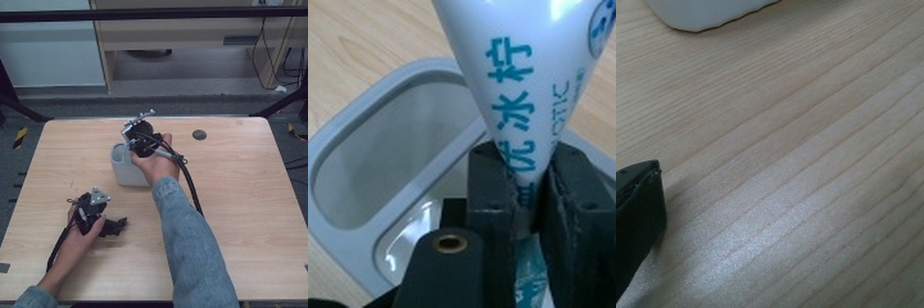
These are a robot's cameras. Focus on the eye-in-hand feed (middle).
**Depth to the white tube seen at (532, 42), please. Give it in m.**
0.070 metres

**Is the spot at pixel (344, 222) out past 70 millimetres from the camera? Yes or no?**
yes

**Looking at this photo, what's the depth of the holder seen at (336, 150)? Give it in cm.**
14.3 centimetres

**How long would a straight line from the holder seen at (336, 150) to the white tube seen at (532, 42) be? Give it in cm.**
9.2 centimetres

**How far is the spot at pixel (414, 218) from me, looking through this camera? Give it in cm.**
13.1 centimetres

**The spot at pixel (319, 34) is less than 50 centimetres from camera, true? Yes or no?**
yes

